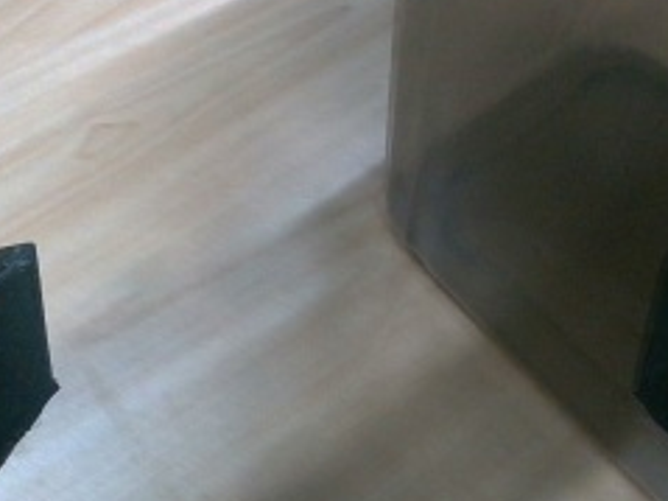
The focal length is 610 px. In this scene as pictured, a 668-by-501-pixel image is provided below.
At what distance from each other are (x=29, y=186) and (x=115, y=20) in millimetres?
76

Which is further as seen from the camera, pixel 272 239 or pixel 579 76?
pixel 272 239

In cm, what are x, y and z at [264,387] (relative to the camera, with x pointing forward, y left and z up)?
(15.6, 1.8, -3.5)

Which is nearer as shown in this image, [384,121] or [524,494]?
[524,494]

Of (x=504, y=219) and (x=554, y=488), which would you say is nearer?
(x=504, y=219)

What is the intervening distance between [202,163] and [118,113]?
3.6cm

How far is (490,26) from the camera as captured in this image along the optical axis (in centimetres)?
9.5

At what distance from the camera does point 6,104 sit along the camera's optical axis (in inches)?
7.71

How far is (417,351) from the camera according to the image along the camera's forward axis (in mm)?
164

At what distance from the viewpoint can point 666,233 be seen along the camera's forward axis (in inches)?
3.66

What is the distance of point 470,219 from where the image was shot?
137 millimetres

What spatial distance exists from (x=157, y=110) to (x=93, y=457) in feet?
0.366

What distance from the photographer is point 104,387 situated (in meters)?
0.153

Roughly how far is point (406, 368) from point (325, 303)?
0.028 metres

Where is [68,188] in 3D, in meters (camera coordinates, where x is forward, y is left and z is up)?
(0.181, 0.082, 0.019)

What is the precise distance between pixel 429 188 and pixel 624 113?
0.202 feet

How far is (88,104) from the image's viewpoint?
7.79 inches

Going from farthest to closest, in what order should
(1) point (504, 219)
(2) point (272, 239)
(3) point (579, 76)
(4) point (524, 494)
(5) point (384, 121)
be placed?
(5) point (384, 121) > (2) point (272, 239) > (4) point (524, 494) > (1) point (504, 219) > (3) point (579, 76)

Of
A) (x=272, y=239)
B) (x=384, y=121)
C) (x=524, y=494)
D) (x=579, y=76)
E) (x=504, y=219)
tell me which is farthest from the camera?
(x=384, y=121)

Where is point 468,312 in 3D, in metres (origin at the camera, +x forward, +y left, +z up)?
(0.170, -0.036, -0.017)

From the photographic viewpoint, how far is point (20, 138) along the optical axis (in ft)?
0.621

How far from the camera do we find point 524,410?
0.158 m

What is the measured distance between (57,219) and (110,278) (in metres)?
0.027
